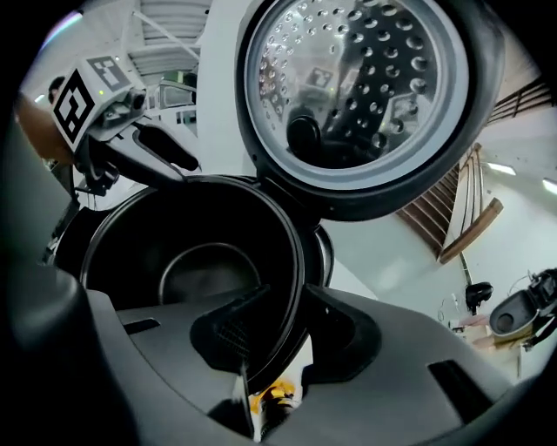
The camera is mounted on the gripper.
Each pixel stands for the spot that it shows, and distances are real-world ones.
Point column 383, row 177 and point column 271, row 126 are 14.4 cm apart.
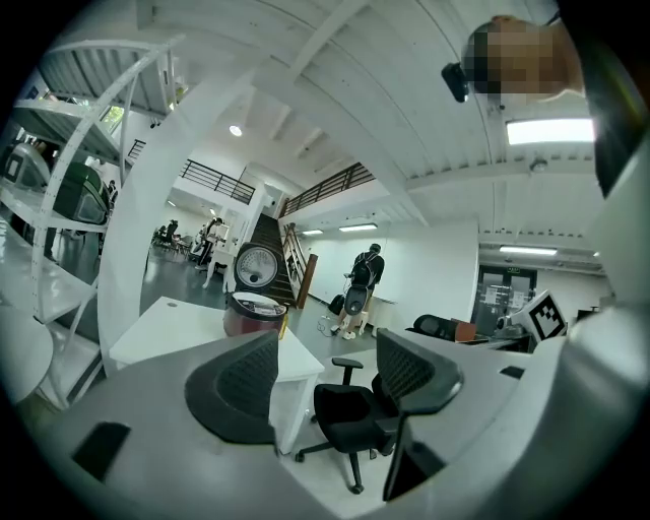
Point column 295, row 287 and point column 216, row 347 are 386.1 cm apart.
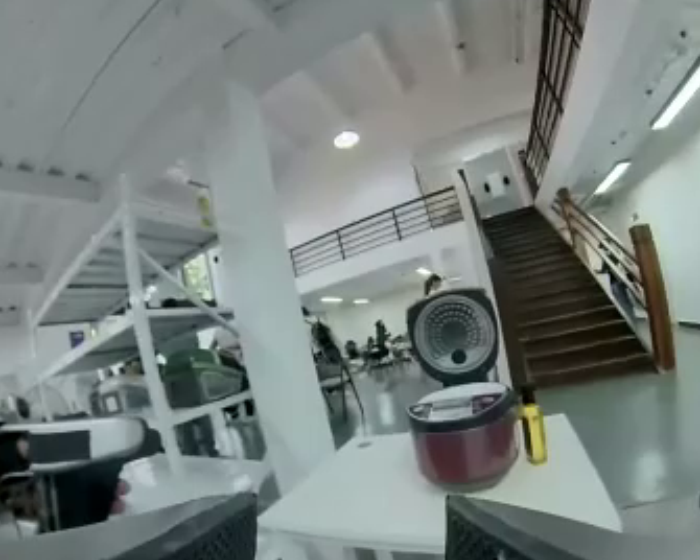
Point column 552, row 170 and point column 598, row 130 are 144.7 cm apart.
